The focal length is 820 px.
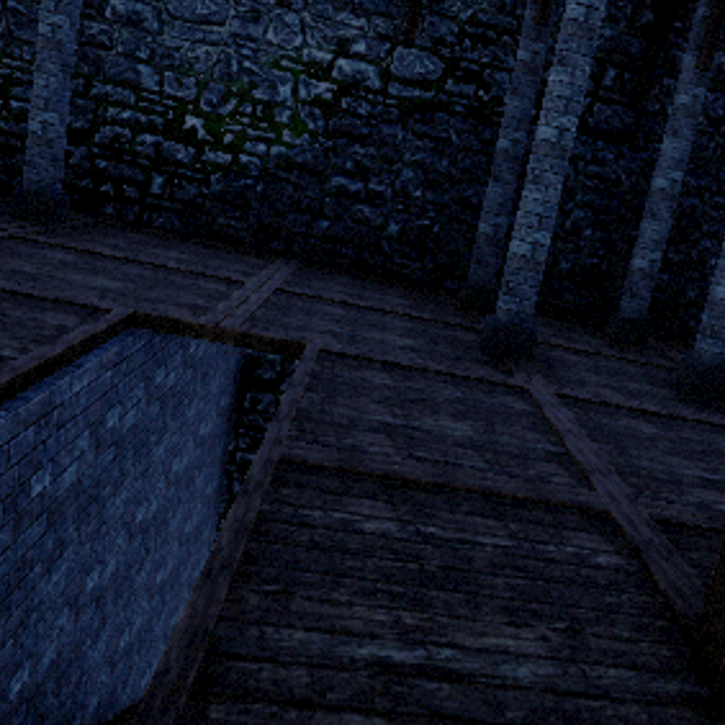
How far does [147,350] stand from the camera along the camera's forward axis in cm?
818

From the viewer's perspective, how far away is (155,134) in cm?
1445

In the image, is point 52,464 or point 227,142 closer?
point 52,464

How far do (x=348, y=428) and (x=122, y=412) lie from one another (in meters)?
2.85

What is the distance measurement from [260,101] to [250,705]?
42.2 feet

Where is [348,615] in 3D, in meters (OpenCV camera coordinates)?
(-0.03, 0.99, 3.23)

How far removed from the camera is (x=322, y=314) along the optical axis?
9.58 metres

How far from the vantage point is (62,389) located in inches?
238

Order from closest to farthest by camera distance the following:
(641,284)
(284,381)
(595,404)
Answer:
1. (595,404)
2. (641,284)
3. (284,381)

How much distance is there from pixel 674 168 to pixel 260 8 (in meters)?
7.11

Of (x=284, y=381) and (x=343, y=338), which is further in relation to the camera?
(x=284, y=381)

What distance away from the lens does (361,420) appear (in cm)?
582

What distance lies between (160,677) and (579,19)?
773 centimetres

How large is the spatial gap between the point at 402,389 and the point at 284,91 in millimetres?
8828

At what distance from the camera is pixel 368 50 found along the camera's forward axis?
14.0m

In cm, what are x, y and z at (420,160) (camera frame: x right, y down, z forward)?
(107, -341, 1411)

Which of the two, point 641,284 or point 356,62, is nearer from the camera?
point 641,284

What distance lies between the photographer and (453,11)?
13.8m

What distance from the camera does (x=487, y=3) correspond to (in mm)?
13752

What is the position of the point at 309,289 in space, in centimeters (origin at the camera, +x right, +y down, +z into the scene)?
(-60, -96, 1128)

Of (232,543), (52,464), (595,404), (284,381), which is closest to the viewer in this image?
(232,543)

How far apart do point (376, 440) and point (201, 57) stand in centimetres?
1057

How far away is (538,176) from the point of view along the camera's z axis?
8.63 metres
